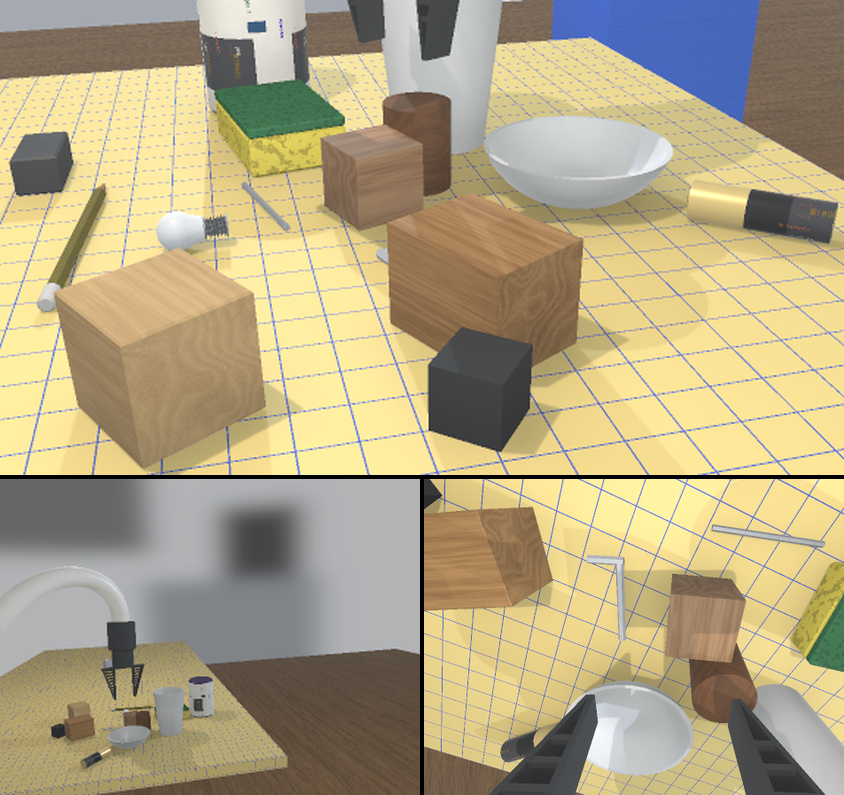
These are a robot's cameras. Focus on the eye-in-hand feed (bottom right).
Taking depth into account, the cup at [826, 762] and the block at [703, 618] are 10 centimetres apart.
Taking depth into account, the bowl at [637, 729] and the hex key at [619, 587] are 14 centimetres apart.
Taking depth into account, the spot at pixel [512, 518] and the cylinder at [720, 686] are 15 centimetres apart.
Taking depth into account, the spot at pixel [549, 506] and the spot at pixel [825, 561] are 18 centimetres apart.
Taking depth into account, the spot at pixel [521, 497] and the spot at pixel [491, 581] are 6 centimetres apart.
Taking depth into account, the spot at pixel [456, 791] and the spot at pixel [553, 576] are 255 centimetres apart.
